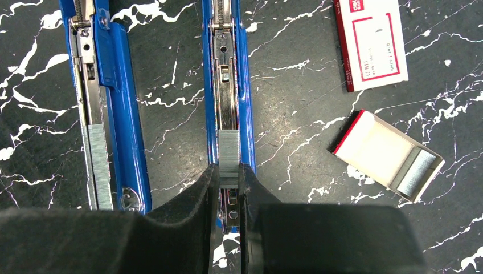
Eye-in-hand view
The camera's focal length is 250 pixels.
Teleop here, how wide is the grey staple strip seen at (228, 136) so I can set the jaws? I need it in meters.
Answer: Around 0.012 m across.
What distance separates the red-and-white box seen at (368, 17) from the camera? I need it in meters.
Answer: It's about 0.168 m away.
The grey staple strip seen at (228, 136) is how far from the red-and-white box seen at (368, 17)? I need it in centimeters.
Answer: Close to 12.7 cm.
